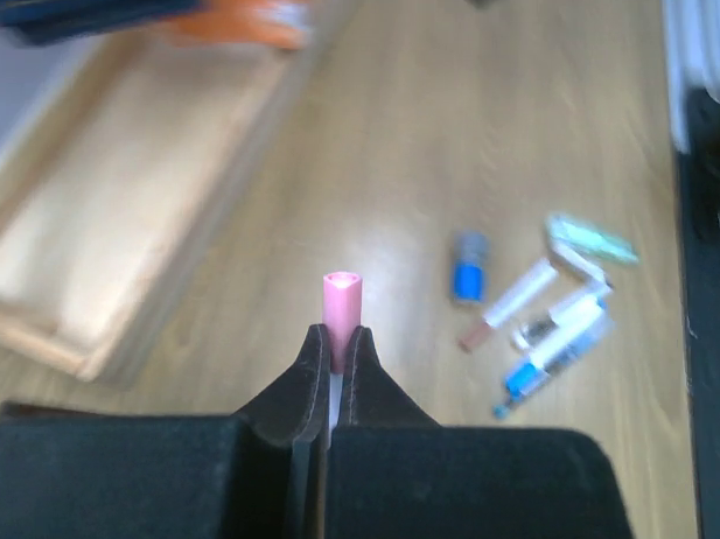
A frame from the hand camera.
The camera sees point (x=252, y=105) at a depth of 49.4 centimetres.
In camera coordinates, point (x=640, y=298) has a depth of 42.5 centimetres.
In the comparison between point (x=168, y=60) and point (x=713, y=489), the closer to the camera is point (x=713, y=489).
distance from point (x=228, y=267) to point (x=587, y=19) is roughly 52.3 centimetres
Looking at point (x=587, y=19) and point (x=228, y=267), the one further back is point (x=587, y=19).
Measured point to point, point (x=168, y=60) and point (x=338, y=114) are 24.0 centimetres apart.
